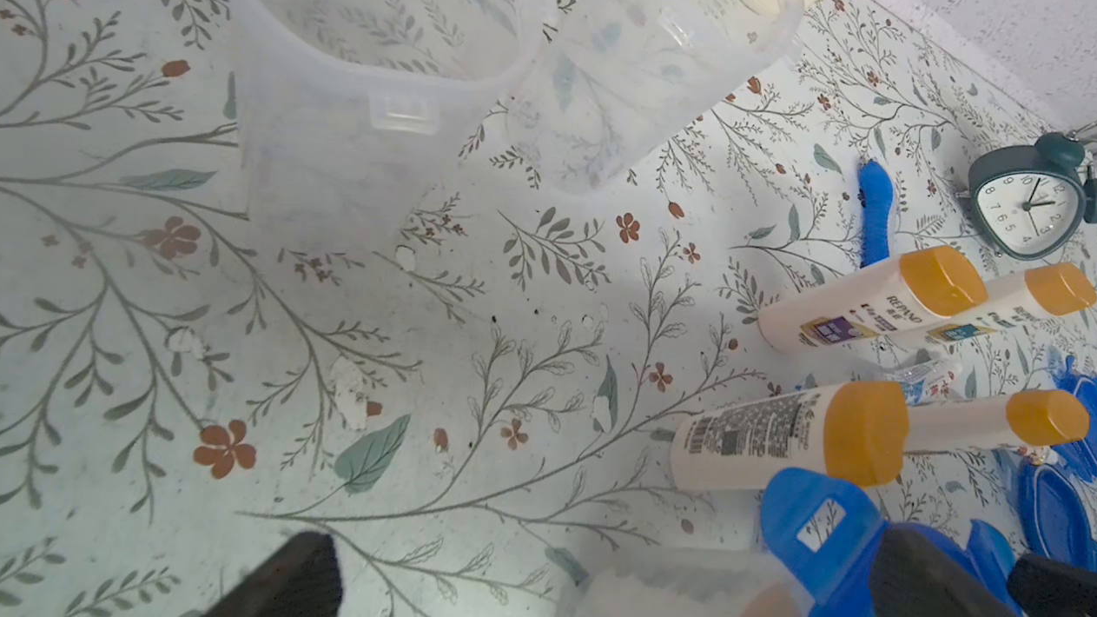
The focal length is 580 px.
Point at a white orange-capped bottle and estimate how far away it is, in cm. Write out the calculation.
Position in the image: (914, 290)
Edges: (761, 332), (979, 275)
Span in the image = √((979 - 761)² + (332 - 275)²) = 225 px
Real span ≈ 11.8 cm
Distance from the camera = focal length · real span / span in the image = 580 · 11.8 / 225 = 30.4 cm
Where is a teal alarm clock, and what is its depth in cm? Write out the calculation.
Position in the image: (1035, 196)
Edges: (1035, 141), (1066, 240)
Span in the image = √((1066 - 1035)² + (240 - 141)²) = 104 px
Real span ≈ 8.6 cm
Distance from the camera = focal length · real span / span in the image = 580 · 8.6 / 104 = 48.0 cm
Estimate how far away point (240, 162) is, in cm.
23.7
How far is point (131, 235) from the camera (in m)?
0.212
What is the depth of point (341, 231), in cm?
22.3
